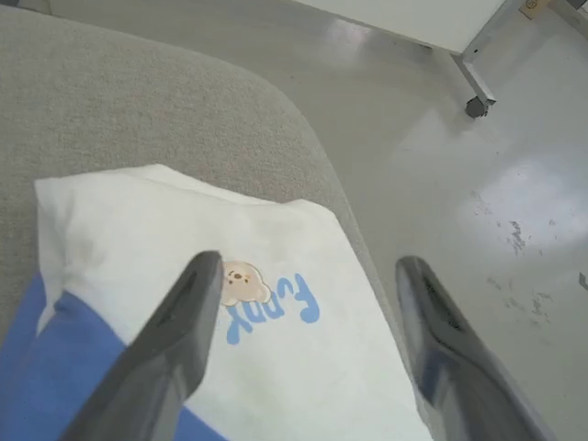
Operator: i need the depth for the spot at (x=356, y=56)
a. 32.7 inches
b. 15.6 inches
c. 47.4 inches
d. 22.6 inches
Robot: c
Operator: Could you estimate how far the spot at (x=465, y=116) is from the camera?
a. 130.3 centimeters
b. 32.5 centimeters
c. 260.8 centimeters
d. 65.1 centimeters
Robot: a
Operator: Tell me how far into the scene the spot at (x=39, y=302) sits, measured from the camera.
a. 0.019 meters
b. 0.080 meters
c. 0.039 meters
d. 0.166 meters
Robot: d
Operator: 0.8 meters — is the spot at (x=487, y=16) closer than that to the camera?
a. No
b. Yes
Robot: a
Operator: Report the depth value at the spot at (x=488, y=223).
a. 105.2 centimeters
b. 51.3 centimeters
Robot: a
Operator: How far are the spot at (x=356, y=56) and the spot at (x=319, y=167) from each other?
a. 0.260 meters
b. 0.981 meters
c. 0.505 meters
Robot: b
